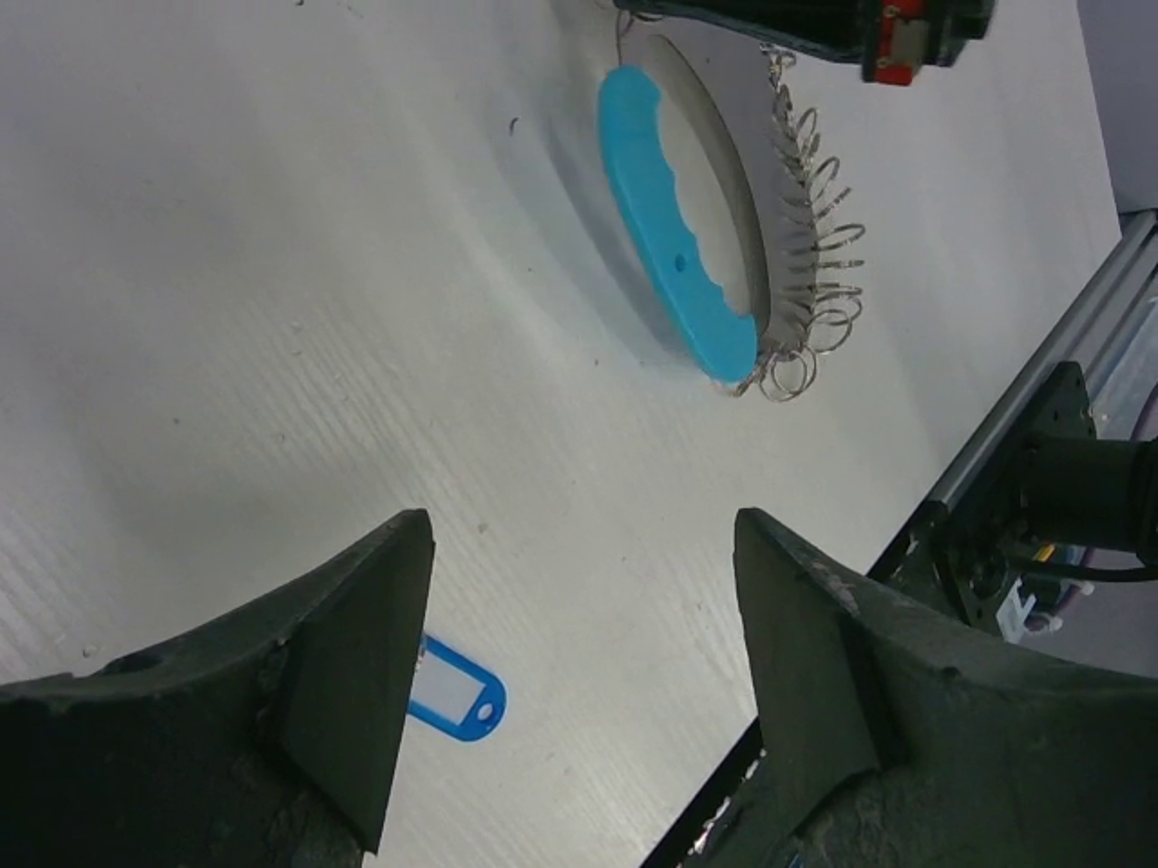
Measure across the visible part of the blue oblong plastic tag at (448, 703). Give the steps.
Real span ~ 2.2 cm
Edge pixels: (435, 727), (471, 661)
Span in the image = sqrt((471 - 435)**2 + (727 - 661)**2) = 75 px
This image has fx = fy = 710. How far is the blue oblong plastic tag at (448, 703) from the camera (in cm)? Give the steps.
Depth = focal length * real span / span in the image = 710 * 2.2 / 75 = 20.8 cm
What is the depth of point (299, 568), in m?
0.191
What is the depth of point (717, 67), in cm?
27.4
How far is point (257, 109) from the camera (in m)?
0.182
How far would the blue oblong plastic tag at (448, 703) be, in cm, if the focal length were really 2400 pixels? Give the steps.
Depth = focal length * real span / span in the image = 2400 * 2.2 / 75 = 70.4 cm
